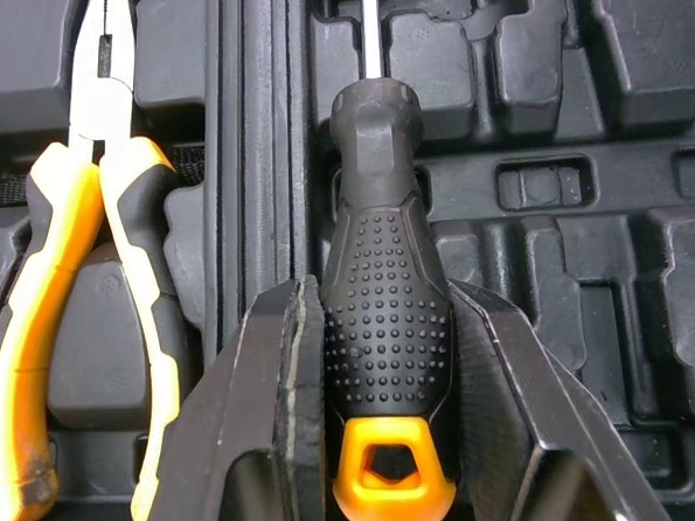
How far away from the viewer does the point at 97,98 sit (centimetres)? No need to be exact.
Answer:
12
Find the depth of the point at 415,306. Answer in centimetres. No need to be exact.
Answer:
8
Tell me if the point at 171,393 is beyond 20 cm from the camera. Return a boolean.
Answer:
false
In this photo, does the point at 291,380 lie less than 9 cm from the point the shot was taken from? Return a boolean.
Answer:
true
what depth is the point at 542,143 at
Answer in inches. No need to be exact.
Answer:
5
